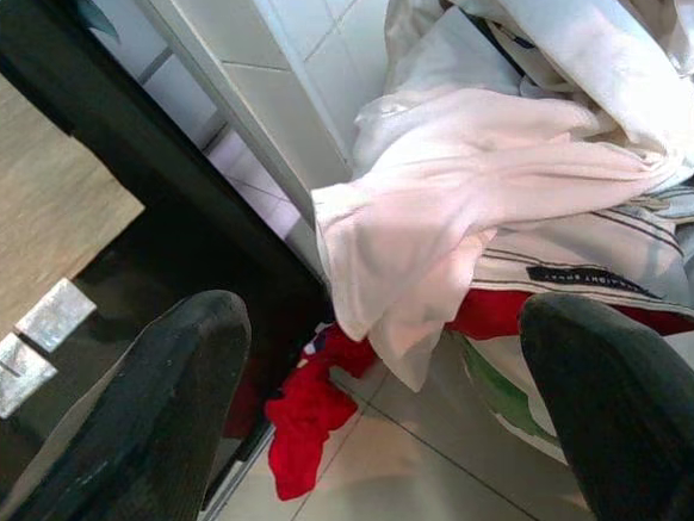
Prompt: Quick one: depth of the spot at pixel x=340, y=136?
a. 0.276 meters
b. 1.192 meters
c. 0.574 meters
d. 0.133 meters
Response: c

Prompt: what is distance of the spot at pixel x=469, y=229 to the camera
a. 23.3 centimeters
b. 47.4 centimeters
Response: a

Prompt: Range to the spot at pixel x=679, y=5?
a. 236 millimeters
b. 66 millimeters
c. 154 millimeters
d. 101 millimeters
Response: a

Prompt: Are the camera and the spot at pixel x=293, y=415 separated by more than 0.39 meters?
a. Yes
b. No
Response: a

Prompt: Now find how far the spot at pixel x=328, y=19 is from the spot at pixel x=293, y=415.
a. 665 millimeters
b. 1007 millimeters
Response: a

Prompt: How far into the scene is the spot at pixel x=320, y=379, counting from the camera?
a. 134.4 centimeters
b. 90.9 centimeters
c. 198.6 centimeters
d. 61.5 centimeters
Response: b

